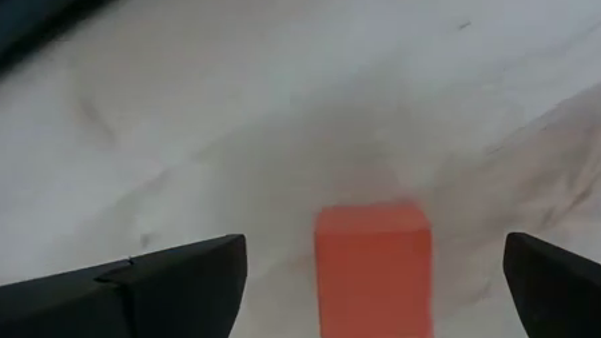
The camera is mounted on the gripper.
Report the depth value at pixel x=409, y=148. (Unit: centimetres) 13.5 centimeters
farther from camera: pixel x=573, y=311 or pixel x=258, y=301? pixel x=258, y=301
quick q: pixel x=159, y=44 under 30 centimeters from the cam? yes
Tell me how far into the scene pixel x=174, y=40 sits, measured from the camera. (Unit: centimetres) 13.9 centimeters
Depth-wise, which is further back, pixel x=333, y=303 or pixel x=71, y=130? pixel x=71, y=130
